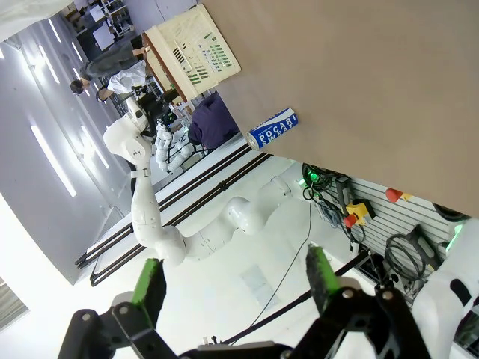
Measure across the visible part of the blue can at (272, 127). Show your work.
Real size: about 5.1 cm
Endpoints: (267, 120), (278, 137)
Size in the image = sqrt((278 - 267)^2 + (137 - 120)^2) = 20 px
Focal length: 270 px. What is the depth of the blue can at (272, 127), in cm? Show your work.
Distance = focal length * real size / size in the image = 270 * 5.1 / 20 = 68.8 cm
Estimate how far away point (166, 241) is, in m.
0.963
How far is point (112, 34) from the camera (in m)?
6.691
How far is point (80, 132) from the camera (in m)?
4.535
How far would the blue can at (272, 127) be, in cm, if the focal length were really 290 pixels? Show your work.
Distance = focal length * real size / size in the image = 290 * 5.1 / 20 = 74.0 cm
